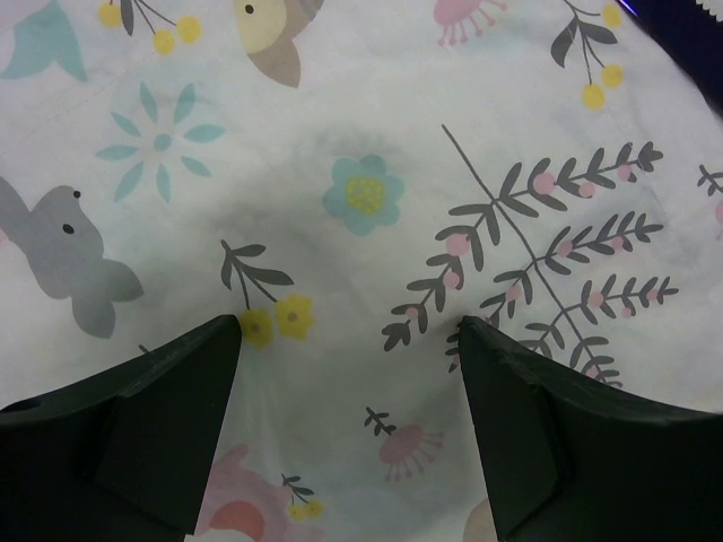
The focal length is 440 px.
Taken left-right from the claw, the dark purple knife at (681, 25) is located 11.0 cm right.
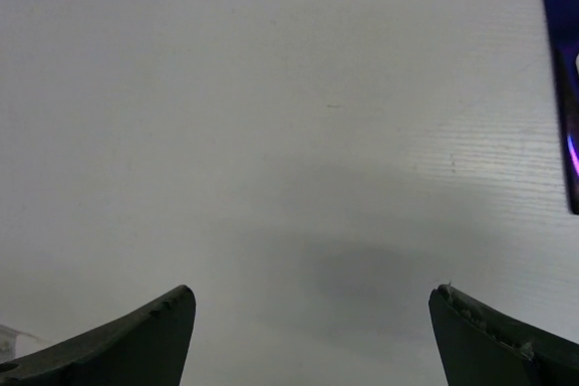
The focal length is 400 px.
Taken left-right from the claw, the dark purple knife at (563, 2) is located 14.9 cm right.
